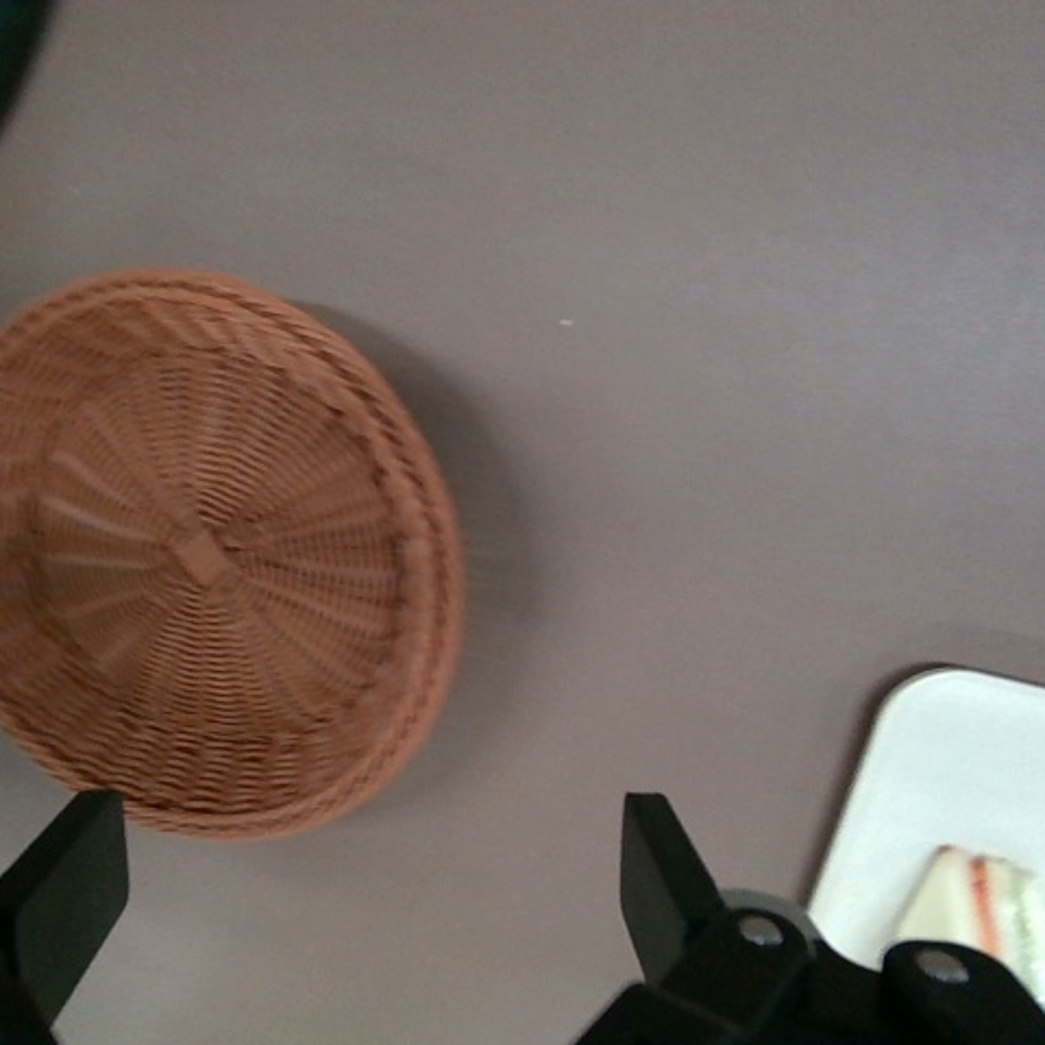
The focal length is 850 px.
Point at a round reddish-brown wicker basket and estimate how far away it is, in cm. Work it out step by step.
Location: (188, 523)
Endpoints: (30, 310), (357, 801)
Size in the image = sqrt((357 - 30)^2 + (801 - 310)^2) = 590 px
True size: about 28.7 cm
Depth = focal length * true size / size in the image = 850 * 28.7 / 590 = 41.3 cm
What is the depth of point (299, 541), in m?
0.443
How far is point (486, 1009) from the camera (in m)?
0.501
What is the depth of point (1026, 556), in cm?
38.2
